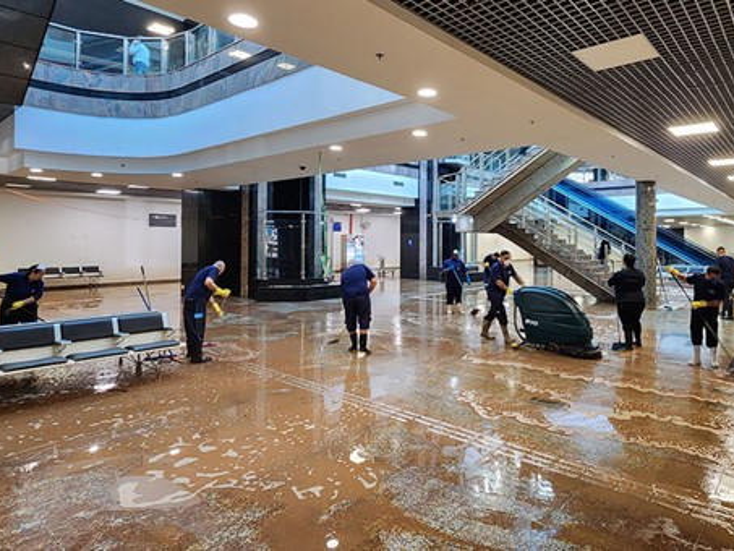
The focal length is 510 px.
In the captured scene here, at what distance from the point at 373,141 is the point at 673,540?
8.19 meters

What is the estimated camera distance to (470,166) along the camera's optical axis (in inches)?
604

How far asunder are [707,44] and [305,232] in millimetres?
13073

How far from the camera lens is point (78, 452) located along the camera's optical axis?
14.8 feet

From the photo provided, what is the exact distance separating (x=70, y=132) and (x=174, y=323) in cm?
581

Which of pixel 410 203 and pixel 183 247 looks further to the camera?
pixel 410 203

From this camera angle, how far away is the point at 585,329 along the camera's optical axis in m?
7.31

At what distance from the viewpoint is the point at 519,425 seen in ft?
15.3

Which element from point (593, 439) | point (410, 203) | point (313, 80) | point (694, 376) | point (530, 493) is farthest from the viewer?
point (410, 203)

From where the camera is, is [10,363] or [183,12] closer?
[183,12]

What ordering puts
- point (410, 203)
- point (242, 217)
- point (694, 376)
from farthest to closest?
point (410, 203)
point (242, 217)
point (694, 376)

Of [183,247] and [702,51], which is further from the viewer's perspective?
[183,247]

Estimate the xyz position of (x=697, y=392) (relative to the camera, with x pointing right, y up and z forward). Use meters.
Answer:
(3.79, -1.35, 5.44)

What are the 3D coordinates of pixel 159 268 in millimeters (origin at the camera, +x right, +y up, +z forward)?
(-8839, 318, 23692)

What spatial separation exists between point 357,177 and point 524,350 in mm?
15477

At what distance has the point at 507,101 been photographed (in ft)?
20.9

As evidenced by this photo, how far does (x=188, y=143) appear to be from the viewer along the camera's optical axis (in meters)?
13.2

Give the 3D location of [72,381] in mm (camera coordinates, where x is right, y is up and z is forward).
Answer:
(-3648, -1334, 7004)

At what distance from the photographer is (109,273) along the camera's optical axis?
22.4m

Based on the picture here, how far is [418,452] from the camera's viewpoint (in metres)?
4.13

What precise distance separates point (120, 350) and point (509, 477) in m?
5.19

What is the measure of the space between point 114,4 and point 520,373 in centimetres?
1636

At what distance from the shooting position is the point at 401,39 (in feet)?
15.4
